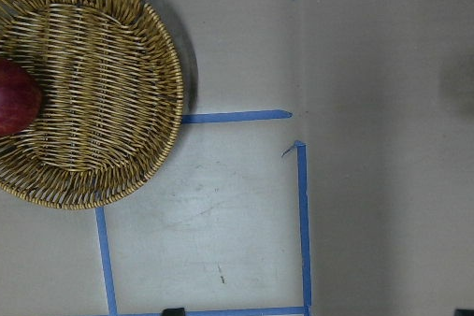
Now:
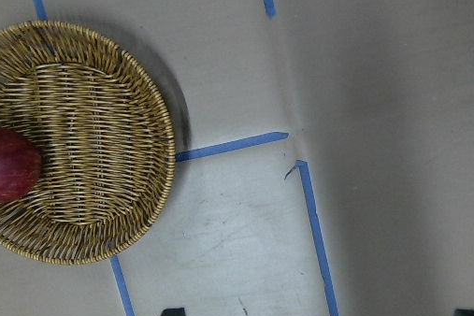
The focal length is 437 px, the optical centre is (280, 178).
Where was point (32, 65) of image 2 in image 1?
[46, 2]
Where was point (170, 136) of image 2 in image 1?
[180, 95]
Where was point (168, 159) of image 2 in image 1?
[174, 118]
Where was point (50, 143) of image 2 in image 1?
[53, 84]
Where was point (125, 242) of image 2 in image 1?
[117, 194]
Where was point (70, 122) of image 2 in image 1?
[77, 67]
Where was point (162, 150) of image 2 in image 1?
[168, 108]
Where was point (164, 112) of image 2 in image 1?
[177, 71]
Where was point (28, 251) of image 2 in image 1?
[14, 189]
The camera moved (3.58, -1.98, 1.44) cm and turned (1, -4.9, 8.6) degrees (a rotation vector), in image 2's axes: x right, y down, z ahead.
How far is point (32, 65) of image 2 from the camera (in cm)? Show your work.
In image 1: (46, 2)
Lens distortion: small
With the camera's turn undone = (46, 2) rotated by (-1, 4.9, -8.6) degrees = (72, 50)
Disparity in x = 72 - 32 = 40 px
Pixels from centre = 72 - 280 = -208 px
Depth = (focal length * move right - pixels from centre * move ahead) / disparity = (437 * 3.58 - (-208) * 1.44) / 40 = (1564.46 - (-299.52)) / 40 = 1863.98 / 40 = 46.6 cm
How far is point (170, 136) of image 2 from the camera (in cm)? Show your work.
In image 1: (180, 95)
Lens distortion: small
With the camera's turn undone = (180, 95) rotated by (-1, 4.9, -8.6) degrees = (208, 117)
Disparity in x = 208 - 170 = 38 px
Pixels from centre = 208 - 280 = -72 px
Depth = (focal length * move right - pixels from centre * move ahead) / disparity = (437 * 3.58 - (-72) * 1.44) / 38 = (1564.46 - (-103.68)) / 38 = 1668.14 / 38 = 43.9 cm
